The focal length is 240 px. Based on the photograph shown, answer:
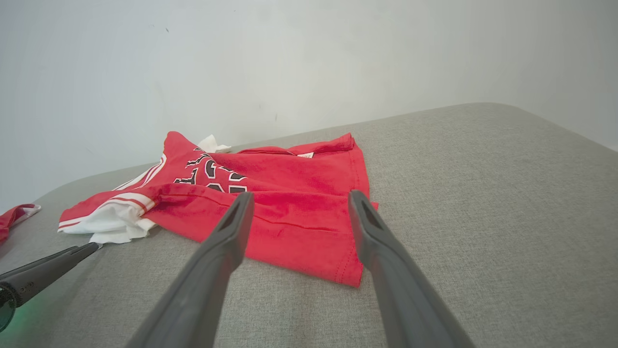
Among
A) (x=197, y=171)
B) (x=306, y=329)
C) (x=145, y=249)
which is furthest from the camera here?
(x=197, y=171)

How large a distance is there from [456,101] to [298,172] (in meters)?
0.511

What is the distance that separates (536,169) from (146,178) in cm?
55.1

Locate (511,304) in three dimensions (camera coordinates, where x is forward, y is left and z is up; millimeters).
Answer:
(157, -138, -77)

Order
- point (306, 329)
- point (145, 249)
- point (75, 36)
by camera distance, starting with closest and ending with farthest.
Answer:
point (306, 329) < point (145, 249) < point (75, 36)

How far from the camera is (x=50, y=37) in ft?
1.781

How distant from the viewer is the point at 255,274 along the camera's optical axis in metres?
0.213

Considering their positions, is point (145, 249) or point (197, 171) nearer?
point (145, 249)

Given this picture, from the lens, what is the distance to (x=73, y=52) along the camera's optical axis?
0.561m

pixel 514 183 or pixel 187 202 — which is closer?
pixel 514 183

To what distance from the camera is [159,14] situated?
1.688ft

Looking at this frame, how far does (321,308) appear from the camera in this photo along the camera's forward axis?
18.2cm

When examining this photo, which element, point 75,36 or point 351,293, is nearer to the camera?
point 351,293

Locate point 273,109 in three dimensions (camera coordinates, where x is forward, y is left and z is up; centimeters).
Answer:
(61.7, 9.5, 21.5)

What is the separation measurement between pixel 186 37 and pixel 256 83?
0.183m

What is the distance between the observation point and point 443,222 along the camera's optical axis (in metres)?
0.218

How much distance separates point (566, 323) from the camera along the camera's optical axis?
140 millimetres

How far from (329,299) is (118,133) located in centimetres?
79.3

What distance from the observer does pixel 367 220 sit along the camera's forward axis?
0.307 ft

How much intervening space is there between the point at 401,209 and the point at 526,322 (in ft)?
0.410

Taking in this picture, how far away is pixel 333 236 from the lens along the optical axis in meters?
0.212

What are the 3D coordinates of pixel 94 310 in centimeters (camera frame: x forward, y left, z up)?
(21.9, 20.8, -11.5)

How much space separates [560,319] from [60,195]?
761mm
